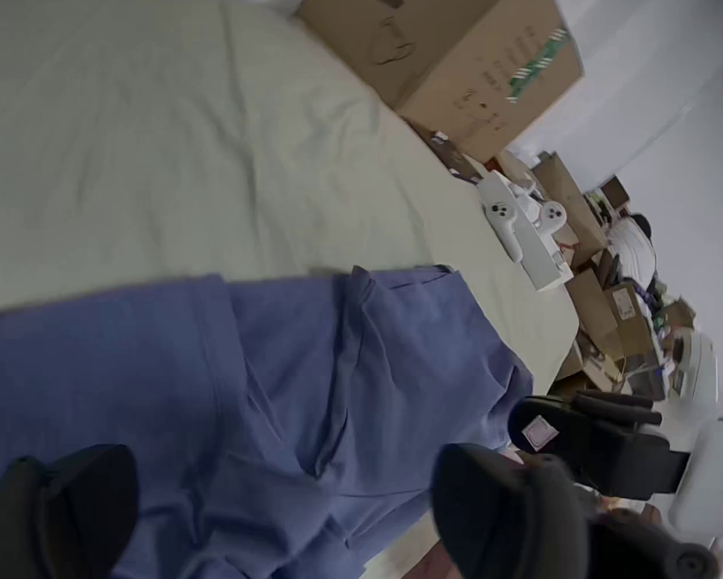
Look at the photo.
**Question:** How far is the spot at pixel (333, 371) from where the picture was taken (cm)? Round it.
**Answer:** 19

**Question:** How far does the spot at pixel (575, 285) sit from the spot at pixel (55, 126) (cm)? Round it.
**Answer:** 164

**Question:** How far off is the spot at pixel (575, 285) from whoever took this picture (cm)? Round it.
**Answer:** 130

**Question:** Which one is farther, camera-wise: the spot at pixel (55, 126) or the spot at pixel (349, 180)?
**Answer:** spot at pixel (349, 180)

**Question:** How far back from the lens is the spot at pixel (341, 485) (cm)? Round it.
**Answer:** 16

